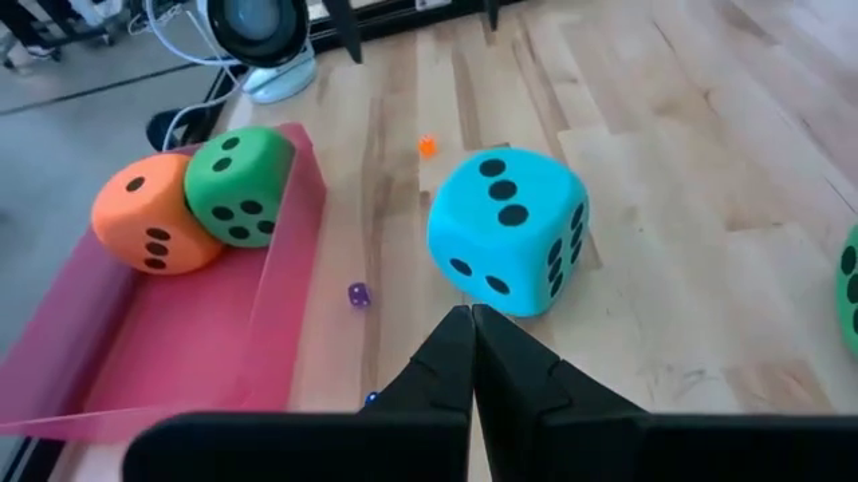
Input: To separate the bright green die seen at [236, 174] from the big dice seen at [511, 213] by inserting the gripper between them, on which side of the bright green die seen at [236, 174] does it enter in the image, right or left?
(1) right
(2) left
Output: 1
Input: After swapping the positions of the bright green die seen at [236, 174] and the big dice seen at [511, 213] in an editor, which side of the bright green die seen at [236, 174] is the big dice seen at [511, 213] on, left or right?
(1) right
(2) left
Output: 2
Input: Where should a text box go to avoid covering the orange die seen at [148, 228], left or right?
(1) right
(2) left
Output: 1
